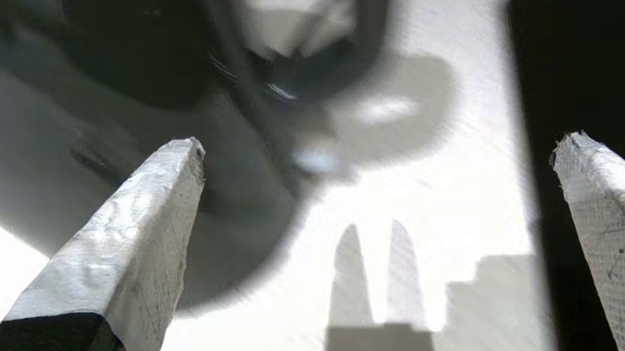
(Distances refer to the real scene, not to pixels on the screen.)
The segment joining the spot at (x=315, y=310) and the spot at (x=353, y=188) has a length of 7.4 centimeters.
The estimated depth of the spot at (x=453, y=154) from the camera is 28.3 centimeters.
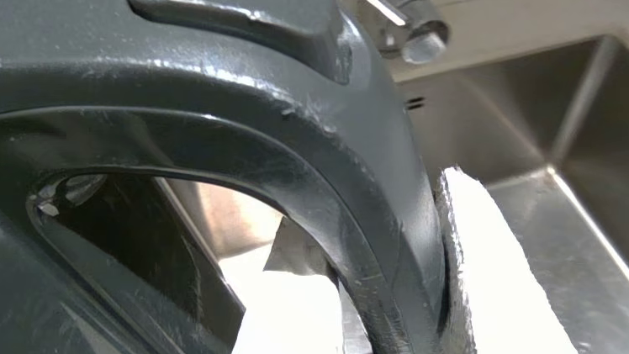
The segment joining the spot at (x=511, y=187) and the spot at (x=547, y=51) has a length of 19.0 centimeters.
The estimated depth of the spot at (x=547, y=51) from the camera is 55.7 centimeters.
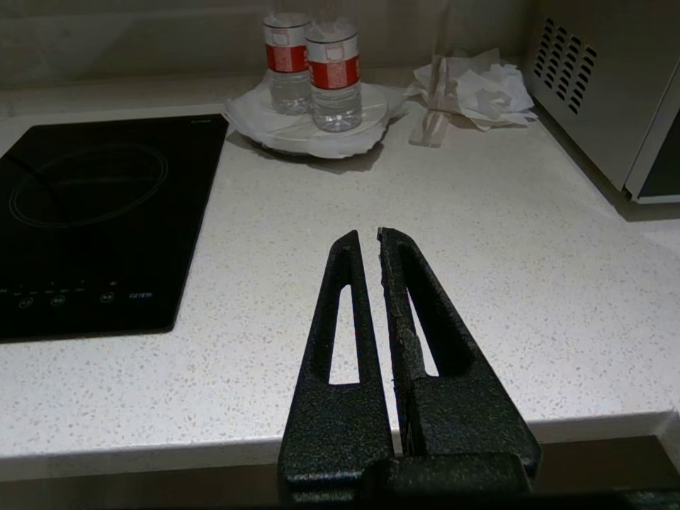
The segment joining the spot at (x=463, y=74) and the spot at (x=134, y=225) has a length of 48.6 centimeters.
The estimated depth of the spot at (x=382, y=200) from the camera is 51.6 centimeters.
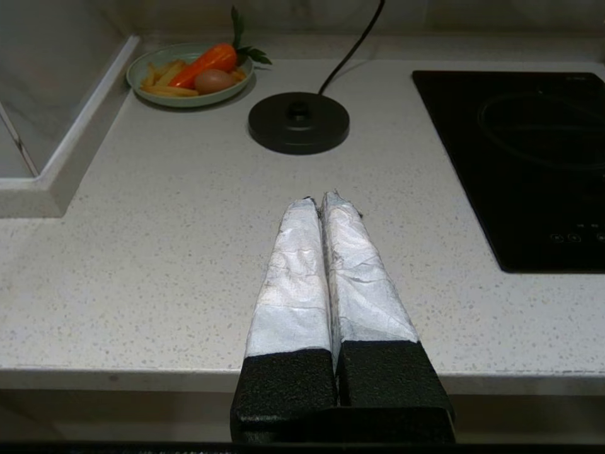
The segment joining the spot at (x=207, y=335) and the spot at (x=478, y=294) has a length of 24.4 centimeters.
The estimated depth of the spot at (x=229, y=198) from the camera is 45.2 centimeters.
